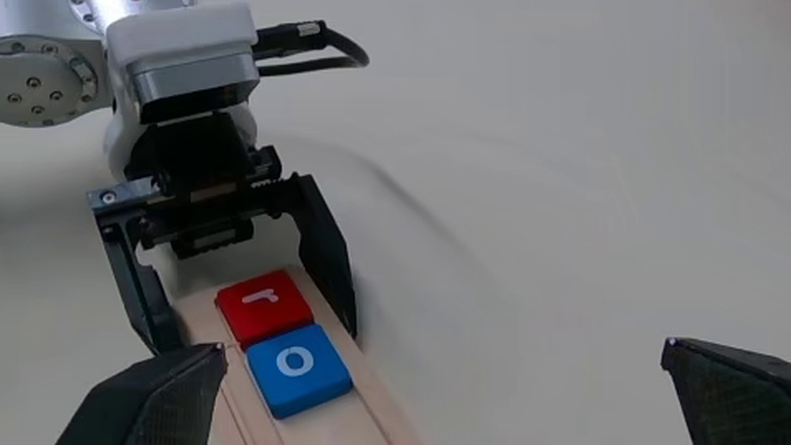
Query: Determine whether the red block seen at <266, 306> is narrower than 5 centimetres.
a: No b: Yes
Result: b
Query: From this vantage point, how far off is the red block seen at <266, 306>?
a: 27.2 centimetres b: 15.4 centimetres
Result: a
